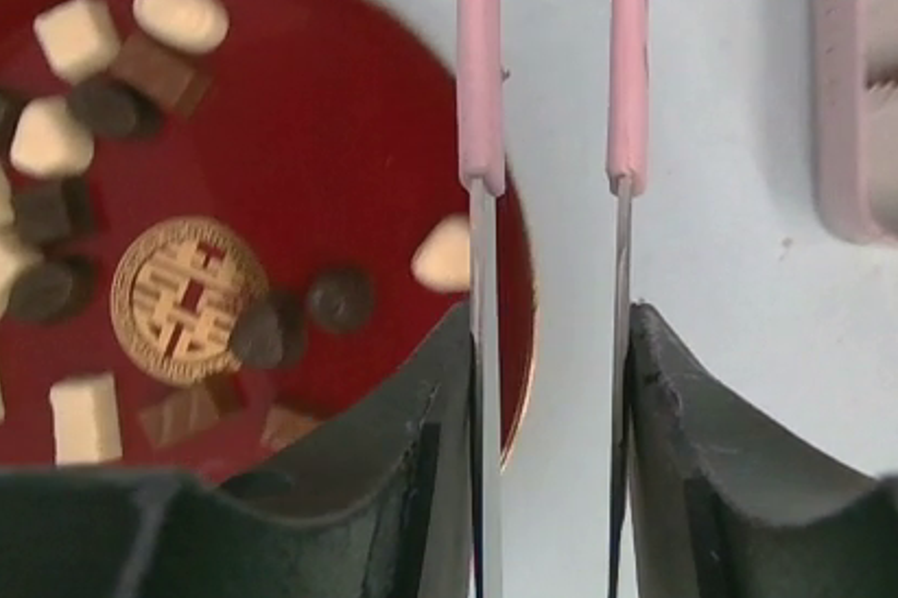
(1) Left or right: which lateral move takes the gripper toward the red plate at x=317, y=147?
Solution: left
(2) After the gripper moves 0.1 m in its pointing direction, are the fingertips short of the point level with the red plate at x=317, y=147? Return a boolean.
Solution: true
